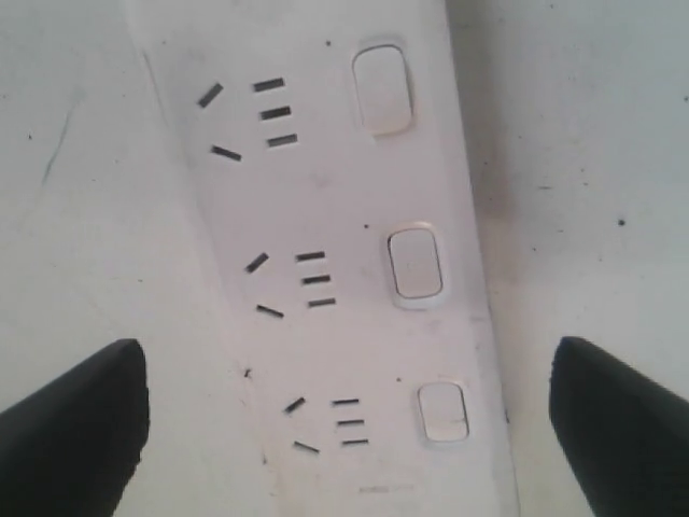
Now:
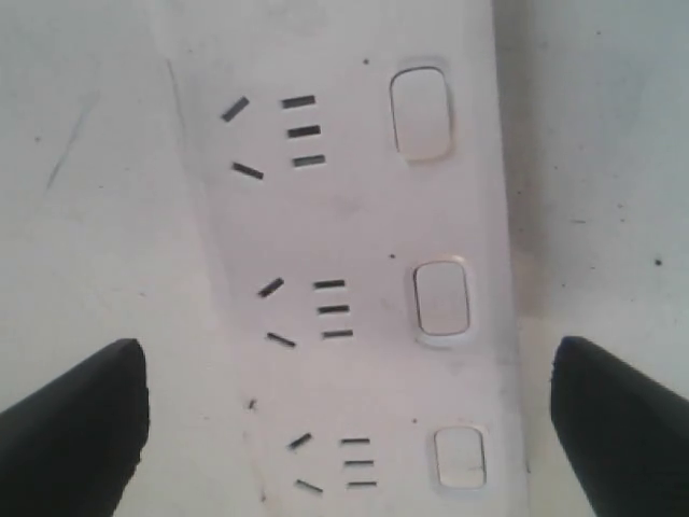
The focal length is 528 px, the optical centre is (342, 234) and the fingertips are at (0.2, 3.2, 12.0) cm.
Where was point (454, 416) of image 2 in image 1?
[435, 372]
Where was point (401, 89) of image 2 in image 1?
[361, 67]
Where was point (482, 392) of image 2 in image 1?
[459, 349]
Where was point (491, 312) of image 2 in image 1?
[461, 274]
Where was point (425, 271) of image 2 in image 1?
[398, 239]
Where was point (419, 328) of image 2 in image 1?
[396, 292]
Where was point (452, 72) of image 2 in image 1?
[409, 49]
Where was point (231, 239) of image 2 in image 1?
[216, 219]
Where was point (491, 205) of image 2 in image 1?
[453, 172]
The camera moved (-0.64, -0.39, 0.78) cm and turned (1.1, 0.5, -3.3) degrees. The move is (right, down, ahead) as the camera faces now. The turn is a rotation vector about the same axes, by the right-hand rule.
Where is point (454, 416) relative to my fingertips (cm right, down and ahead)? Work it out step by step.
Same point in image 1: (435, 372)
Lens distortion: small
Without the rotation = (435, 372) rotated by (-1.1, -0.5, 3.3) degrees = (422, 388)
Disparity in x = 422 - 454 = -32 px
Pixels from centre = 422 - 342 = 80 px
Depth = (focal length * move right - pixels from centre * move ahead) / disparity = (528 * (-0.64) - 80 * 0.78) / (-32) = (-337.92 - 62.4) / (-32) = -400.32 / (-32) = 12.5 cm
Right of the camera = (x - centre x) * depth / focal length = (454 - 342) * 12.5 / 528 = 2.7 cm
Down from the camera = (y - centre y) * depth / focal length = (416 - 234) * 12.5 / 528 = 4.3 cm
Offset = (right, down, depth) - fingertips = (2.7, 4.3, 12.5) - (0.2, 3.2, 12.0) = (2.5, 1.1, 0.5) cm
Between the fingers? maybe
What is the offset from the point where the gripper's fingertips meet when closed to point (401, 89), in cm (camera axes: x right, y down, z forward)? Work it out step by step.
Same point in image 1: (361, 67)
Lens distortion: small
Without the rotation = (361, 67) rotated by (-1.1, -0.5, 3.3) degrees = (366, 79)
Disparity in x = 366 - 401 = -35 px
Pixels from centre = 366 - 342 = 24 px
Depth = (focal length * move right - pixels from centre * move ahead) / disparity = (528 * (-0.64) - 24 * 0.78) / (-35) = (-337.92 - 18.72) / (-35) = -356.64 / (-35) = 10.2 cm
Right of the camera = (x - centre x) * depth / focal length = (401 - 342) * 10.2 / 528 = 1.1 cm
Down from the camera = (y - centre y) * depth / focal length = (89 - 234) * 10.2 / 528 = -2.8 cm
Offset = (right, down, depth) - fingertips = (1.1, -2.8, 10.2) - (0.2, 3.2, 12.0) = (0.9, -6.0, -1.8) cm
Between the fingers? no
